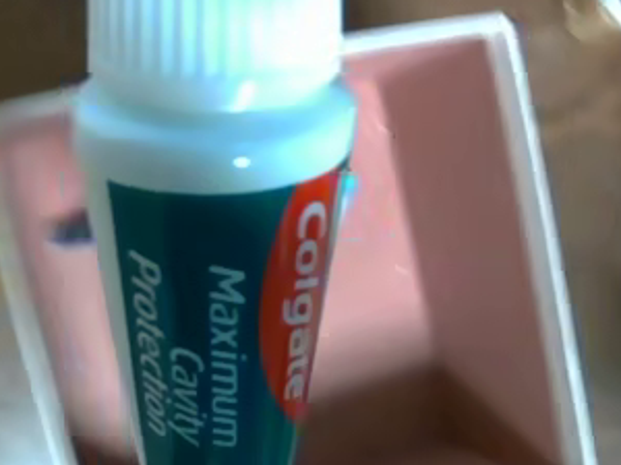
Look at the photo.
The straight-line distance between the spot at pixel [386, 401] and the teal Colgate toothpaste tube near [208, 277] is 30.3 cm.
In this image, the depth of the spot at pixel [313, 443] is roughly 32.3 cm.
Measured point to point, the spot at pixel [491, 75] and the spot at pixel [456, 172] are 4.9 cm apart.
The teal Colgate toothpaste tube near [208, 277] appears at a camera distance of 5.2 cm.
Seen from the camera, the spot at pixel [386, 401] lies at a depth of 34.0 cm.
